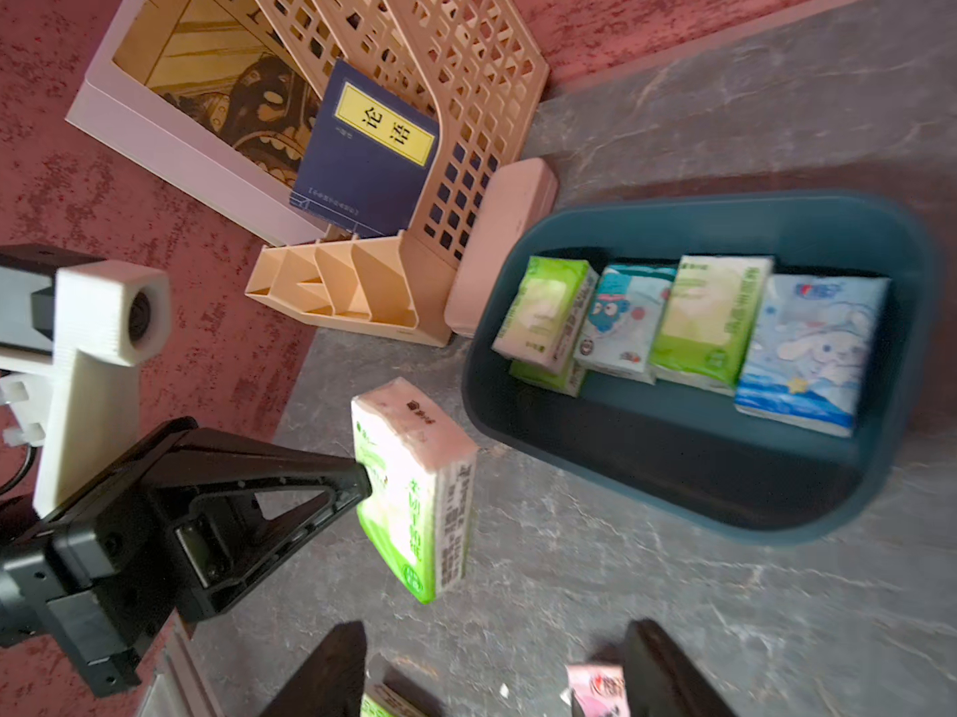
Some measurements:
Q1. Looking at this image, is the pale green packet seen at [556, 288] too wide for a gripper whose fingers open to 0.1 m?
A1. no

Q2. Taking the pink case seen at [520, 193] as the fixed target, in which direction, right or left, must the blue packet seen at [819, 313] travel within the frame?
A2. left

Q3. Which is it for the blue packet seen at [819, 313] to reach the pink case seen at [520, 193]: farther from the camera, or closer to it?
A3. farther

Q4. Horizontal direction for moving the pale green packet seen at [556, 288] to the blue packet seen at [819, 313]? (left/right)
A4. right

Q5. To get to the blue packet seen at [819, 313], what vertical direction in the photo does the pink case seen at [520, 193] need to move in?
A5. down

